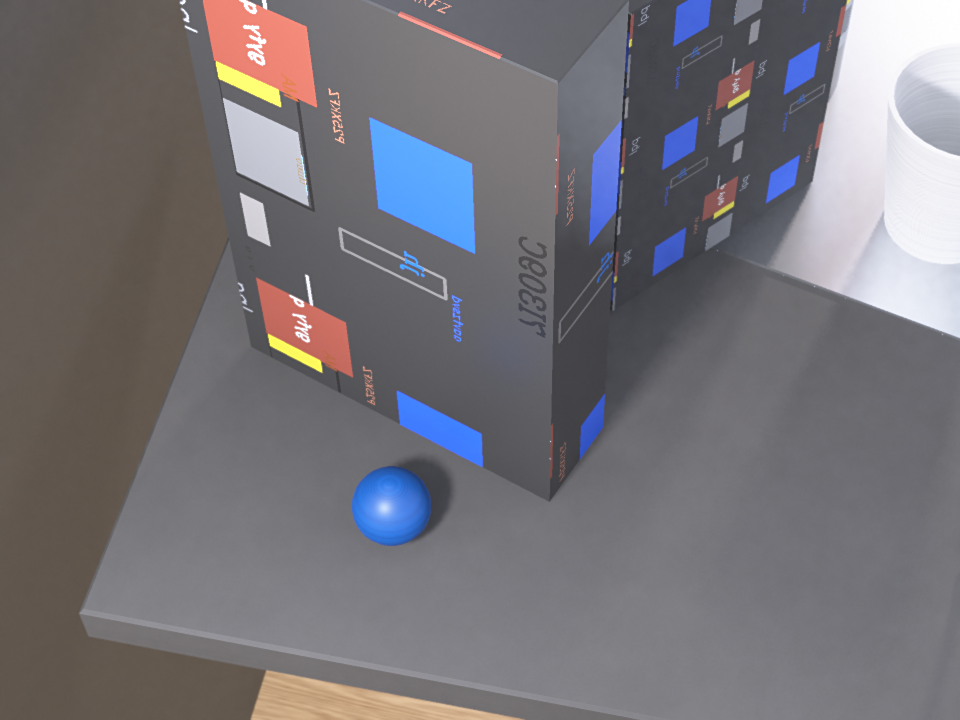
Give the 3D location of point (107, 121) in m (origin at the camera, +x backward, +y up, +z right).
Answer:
(-1.105, 0.149, -0.233)

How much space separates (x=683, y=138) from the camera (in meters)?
0.906

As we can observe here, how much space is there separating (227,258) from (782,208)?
0.321 m

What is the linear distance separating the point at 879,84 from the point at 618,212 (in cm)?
25.8

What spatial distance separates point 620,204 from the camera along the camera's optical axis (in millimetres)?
908

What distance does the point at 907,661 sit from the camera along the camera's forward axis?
850 millimetres

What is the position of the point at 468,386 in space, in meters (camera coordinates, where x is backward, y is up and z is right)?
(-0.870, -0.013, -0.006)

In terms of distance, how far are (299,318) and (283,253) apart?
0.164ft

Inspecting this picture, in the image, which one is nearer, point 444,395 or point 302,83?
point 302,83

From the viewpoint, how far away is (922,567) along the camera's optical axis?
0.881 metres

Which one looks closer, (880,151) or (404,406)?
(404,406)

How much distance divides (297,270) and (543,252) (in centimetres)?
17.5

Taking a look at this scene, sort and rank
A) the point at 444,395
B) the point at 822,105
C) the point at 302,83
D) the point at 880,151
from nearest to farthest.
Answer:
the point at 302,83
the point at 444,395
the point at 822,105
the point at 880,151

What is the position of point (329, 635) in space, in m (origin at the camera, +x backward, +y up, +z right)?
(-0.865, -0.135, -0.074)

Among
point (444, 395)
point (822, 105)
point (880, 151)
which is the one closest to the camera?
point (444, 395)

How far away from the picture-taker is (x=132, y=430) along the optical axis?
1244mm

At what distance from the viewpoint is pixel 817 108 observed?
97.8 cm

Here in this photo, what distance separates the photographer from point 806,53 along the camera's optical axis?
3.052 feet

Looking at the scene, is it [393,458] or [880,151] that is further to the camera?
[880,151]

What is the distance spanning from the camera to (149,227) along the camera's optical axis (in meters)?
1.212

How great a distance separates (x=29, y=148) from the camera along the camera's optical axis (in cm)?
99.6

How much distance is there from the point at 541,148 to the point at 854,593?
0.307 metres

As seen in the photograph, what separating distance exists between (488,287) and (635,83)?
0.130m
